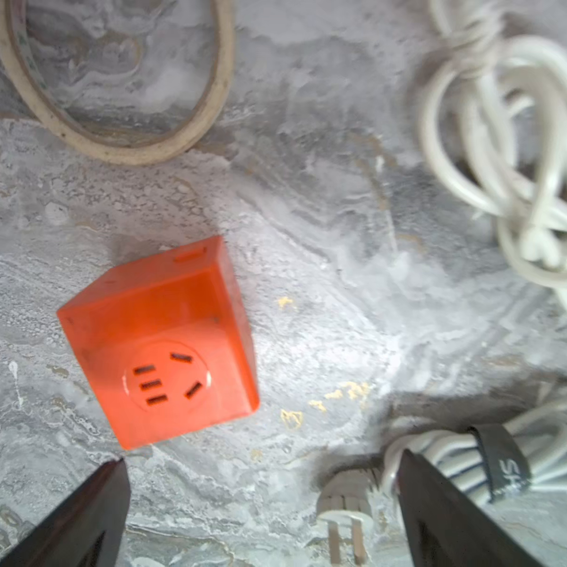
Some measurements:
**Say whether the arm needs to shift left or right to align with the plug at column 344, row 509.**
Hmm, right.

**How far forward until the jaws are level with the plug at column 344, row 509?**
Looks like 5.0 cm.

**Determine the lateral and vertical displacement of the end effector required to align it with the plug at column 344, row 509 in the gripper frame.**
You'd move 4.8 cm to the right and 10.5 cm down.

